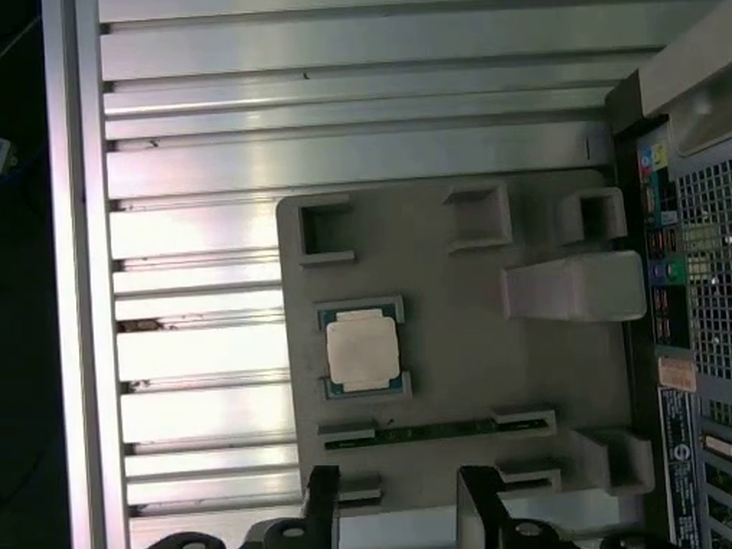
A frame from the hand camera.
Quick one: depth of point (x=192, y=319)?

37.3 cm

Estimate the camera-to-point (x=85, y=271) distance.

37.4 cm

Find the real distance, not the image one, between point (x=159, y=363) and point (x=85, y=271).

7.8 cm

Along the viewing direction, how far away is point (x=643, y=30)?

38.5 cm

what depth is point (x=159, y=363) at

37.1 cm

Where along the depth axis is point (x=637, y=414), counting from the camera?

36.7 cm

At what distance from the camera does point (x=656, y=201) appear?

34.7 cm

